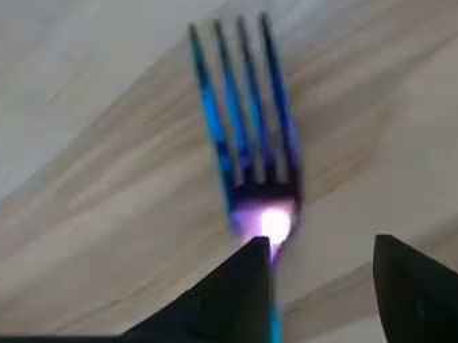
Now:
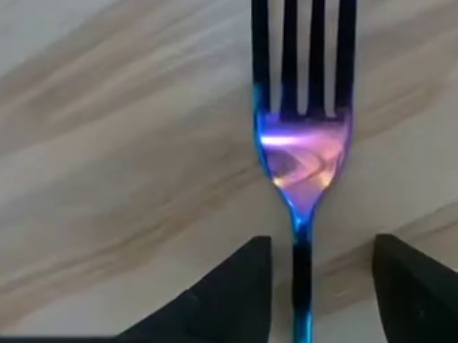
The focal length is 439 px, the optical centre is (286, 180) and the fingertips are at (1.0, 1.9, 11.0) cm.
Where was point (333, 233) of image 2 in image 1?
[299, 277]
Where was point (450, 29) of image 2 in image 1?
[377, 101]
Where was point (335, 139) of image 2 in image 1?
[290, 199]
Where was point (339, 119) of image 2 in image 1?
[292, 183]
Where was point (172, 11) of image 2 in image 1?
[151, 110]
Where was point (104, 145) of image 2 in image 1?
[114, 218]
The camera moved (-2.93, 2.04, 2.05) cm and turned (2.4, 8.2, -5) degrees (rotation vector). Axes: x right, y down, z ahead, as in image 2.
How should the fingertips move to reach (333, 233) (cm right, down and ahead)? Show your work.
In image 1: (299, 277)
Lens distortion: small
With the camera's turn undone = (299, 277) rotated by (-2.4, -8.2, 5) degrees = (226, 295)
Shift in x = 226 - 333 = -107 px
Pixels from centre = 226 - 286 = -60 px
Depth = (focal length * move right - pixels from centre * move ahead) / shift = (439 * (-2.93) - (-60) * 2.05) / (-107) = (-1286.27 - (-123)) / (-107) = -1163.27 / (-107) = 10.9 cm
Right of the camera = (x - centre x) * depth / focal length = (333 - 286) * 10.9 / 439 = 1.2 cm
Down from the camera = (y - centre y) * depth / focal length = (233 - 180) * 10.9 / 439 = 1.3 cm
Offset = (right, down, depth) - fingertips = (1.2, 1.3, 10.9) - (1.0, 1.9, 11.0) = (0.2, -0.6, -0.1) cm
Would the fingertips close on that exact spot? yes
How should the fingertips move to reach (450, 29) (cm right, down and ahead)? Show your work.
In image 1: (377, 101)
Lens distortion: small
With the camera's turn undone = (377, 101) rotated by (-2.4, -8.2, 5) degrees = (318, 127)
Shift in x = 318 - 450 = -132 px
Pixels from centre = 318 - 286 = 32 px
Depth = (focal length * move right - pixels from centre * move ahead) / shift = (439 * (-2.93) - 32 * 2.05) / (-132) = (-1286.27 - 65.6) / (-132) = -1351.87 / (-132) = 10.2 cm
Right of the camera = (x - centre x) * depth / focal length = (450 - 286) * 10.2 / 439 = 3.8 cm
Down from the camera = (y - centre y) * depth / focal length = (29 - 180) * 10.2 / 439 = -3.5 cm
Offset = (right, down, depth) - fingertips = (3.8, -3.5, 10.2) - (1.0, 1.9, 11.0) = (2.8, -5.4, -0.8) cm
Would the fingertips close on that exact spot? no
